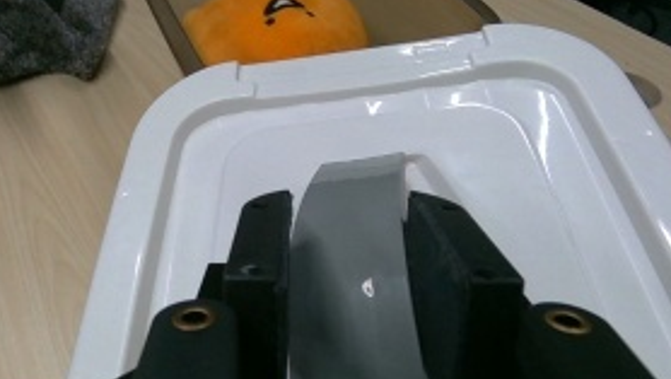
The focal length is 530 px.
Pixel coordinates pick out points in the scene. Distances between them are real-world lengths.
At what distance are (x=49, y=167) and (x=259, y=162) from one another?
10.72 inches

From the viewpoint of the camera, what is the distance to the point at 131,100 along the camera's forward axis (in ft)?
1.413

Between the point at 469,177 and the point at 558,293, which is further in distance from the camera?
the point at 469,177

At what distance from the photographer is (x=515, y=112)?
0.626 ft

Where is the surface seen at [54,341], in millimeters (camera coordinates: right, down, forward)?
(-163, 88, 290)

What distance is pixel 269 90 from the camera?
0.196 metres

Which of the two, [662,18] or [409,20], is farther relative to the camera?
[662,18]

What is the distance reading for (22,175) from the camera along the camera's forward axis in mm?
373

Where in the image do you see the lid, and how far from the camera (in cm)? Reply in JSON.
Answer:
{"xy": [534, 148], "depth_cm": 18.2}

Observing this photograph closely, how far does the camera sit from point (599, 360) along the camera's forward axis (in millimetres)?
63

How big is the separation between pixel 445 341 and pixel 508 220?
9.9cm

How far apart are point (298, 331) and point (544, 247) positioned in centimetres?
10.0

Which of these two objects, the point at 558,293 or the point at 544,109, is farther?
the point at 544,109

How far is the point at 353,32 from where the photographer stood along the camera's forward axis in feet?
1.097

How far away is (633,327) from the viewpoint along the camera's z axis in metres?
0.134

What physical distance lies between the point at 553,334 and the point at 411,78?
142 millimetres

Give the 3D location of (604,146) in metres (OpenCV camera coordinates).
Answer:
(0.086, -0.014, 0.174)

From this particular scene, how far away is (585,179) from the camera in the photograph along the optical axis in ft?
0.568
